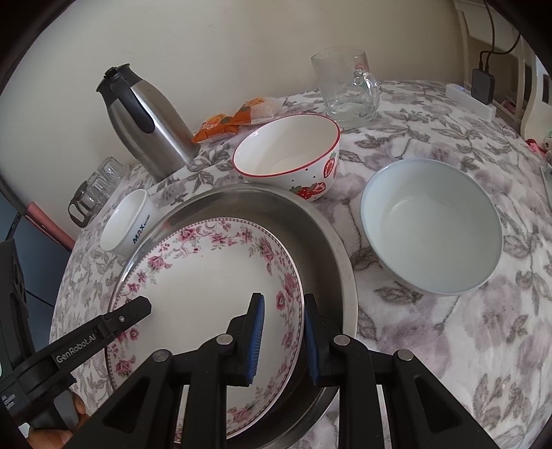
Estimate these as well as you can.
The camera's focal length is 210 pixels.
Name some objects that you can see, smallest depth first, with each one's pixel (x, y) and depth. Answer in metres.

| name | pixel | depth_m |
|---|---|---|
| large metal basin | [321, 258] | 0.127 |
| clear drinking glass | [351, 93] | 0.223 |
| small white cup | [136, 214] | 0.231 |
| white strawberry bowl | [298, 154] | 0.258 |
| orange snack package | [258, 110] | 0.328 |
| orange snack package | [219, 126] | 0.356 |
| clear drinking glass | [110, 168] | 0.479 |

